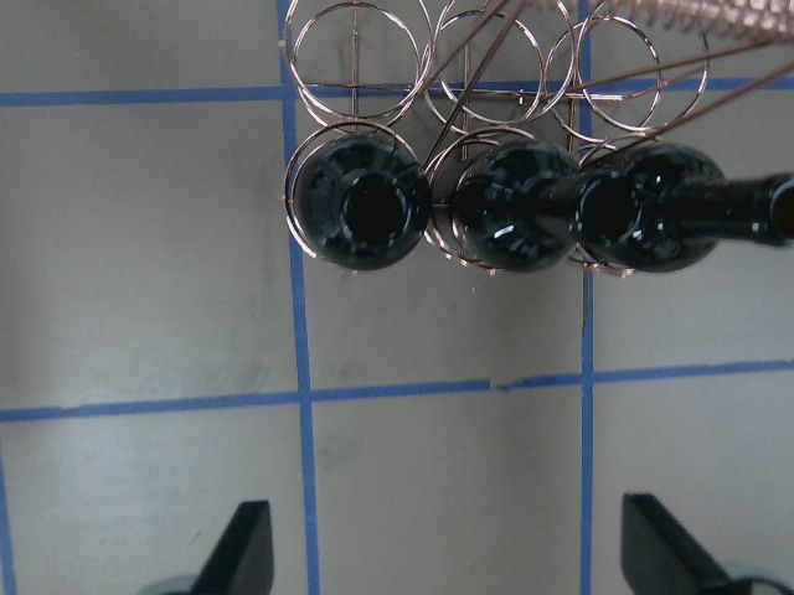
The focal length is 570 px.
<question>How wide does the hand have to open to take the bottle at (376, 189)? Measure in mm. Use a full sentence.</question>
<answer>Side to side, the width of the bottle at (376, 189) is about 72 mm.</answer>
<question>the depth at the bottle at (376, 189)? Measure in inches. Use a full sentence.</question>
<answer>The bottle at (376, 189) appears at a camera distance of 10.6 in.</answer>
